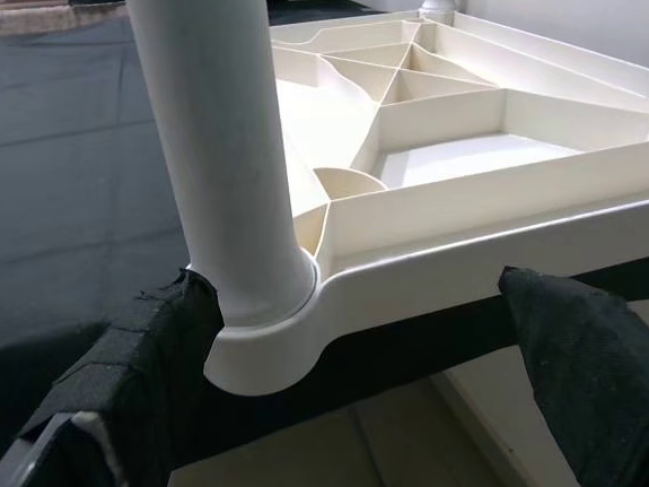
Question: Judging by depth only, is pixel 160,235 nearer to the viewer than pixel 501,151?
Answer: Yes

Question: Need to know how much deeper pixel 148,235 is than pixel 108,402.
Answer: 19.6 cm

Question: How far does pixel 375,322 lie from the point of view of this shot?
Answer: 20.0 cm

Question: Is pixel 47,266 less than 52 cm away from where the picture was taken?
Answer: Yes

